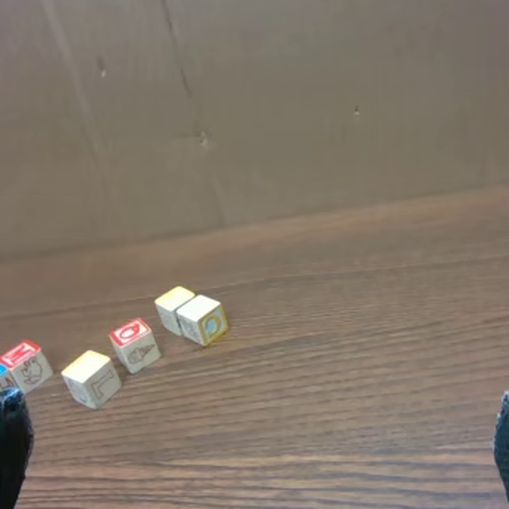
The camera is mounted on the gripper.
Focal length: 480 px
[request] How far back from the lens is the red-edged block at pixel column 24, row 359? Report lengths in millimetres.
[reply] around 418 mm
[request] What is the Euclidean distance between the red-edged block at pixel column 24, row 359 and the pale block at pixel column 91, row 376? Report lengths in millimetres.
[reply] around 83 mm
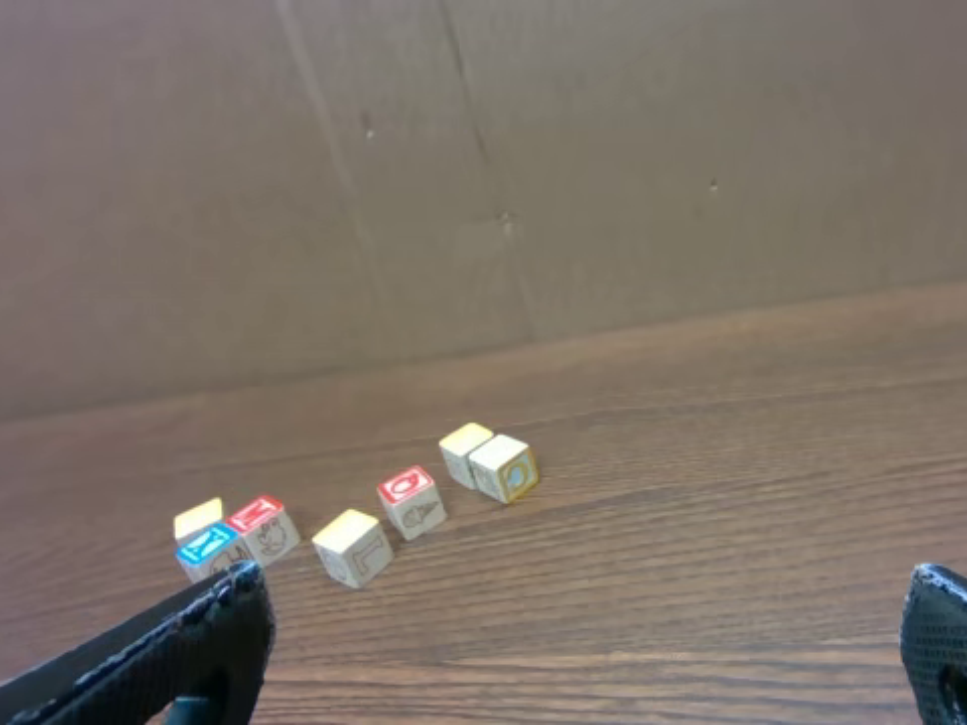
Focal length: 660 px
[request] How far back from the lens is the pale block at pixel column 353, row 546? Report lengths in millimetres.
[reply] around 377 mm
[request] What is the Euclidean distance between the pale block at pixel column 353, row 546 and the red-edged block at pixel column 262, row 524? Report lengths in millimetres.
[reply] around 83 mm
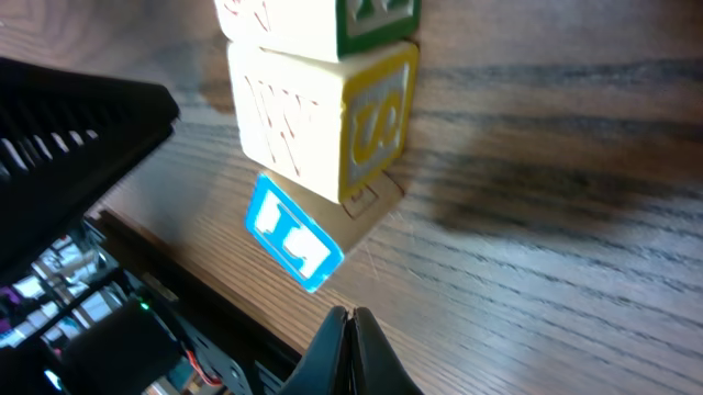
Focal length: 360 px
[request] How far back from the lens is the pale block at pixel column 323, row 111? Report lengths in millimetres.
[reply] around 68 mm
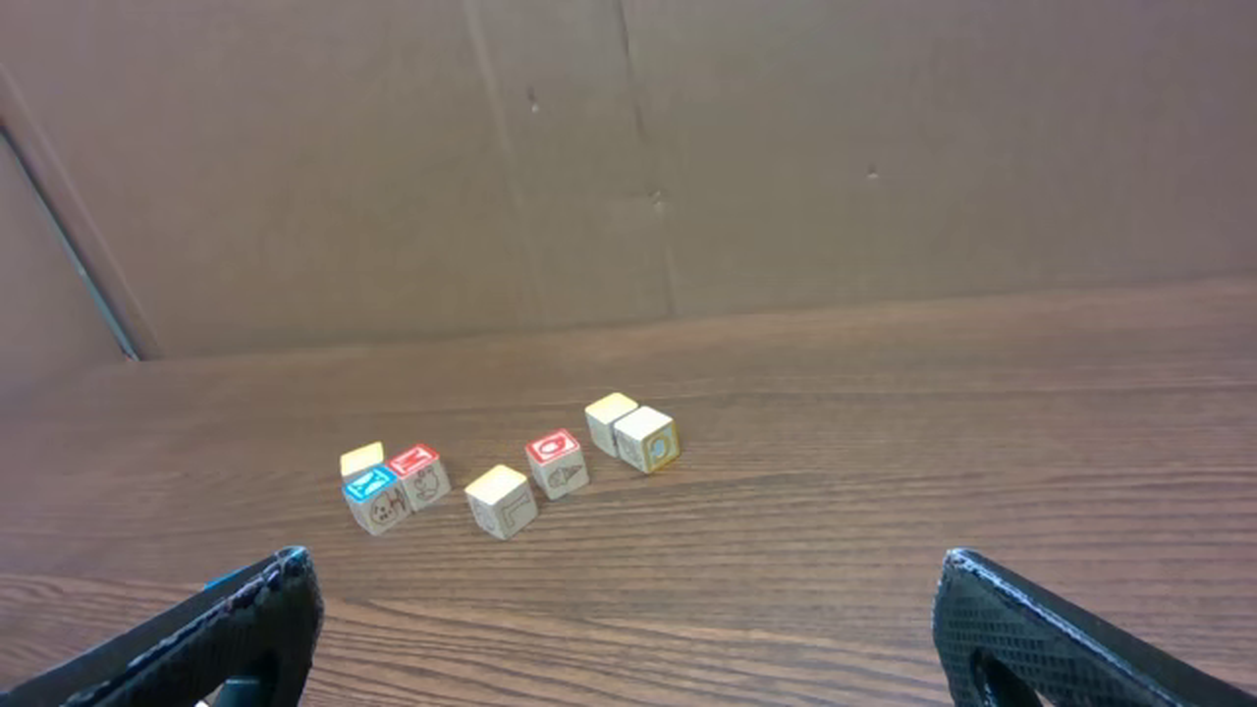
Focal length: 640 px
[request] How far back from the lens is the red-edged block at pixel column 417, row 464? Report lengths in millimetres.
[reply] around 442 mm
